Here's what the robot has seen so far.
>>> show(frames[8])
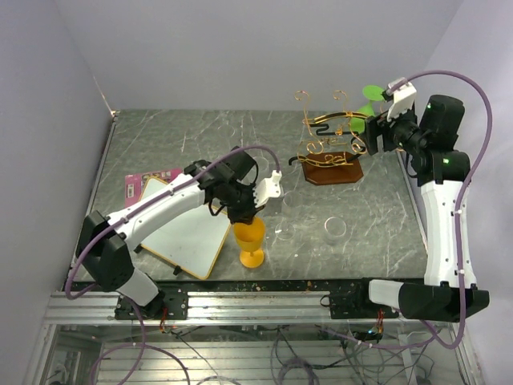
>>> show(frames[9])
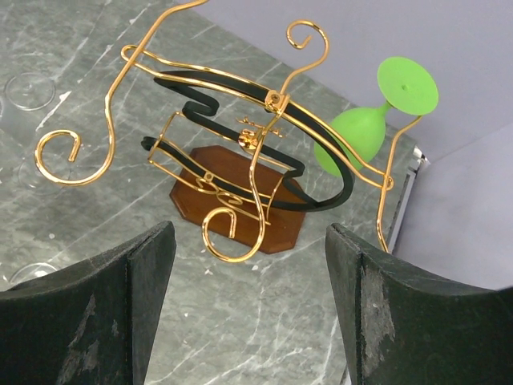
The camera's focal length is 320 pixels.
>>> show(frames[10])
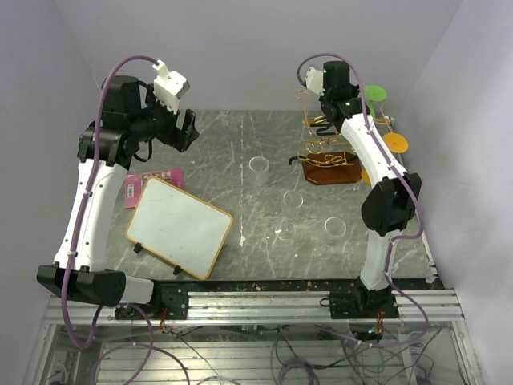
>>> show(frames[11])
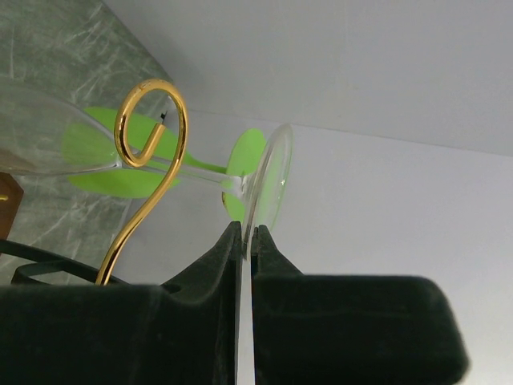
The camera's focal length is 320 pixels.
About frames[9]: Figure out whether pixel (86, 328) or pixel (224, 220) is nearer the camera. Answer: Pixel (86, 328)
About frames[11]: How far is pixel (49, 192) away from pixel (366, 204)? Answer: ~401 millimetres
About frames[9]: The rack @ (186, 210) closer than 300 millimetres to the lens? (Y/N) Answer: N
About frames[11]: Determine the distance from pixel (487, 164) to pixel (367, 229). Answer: ~176 millimetres
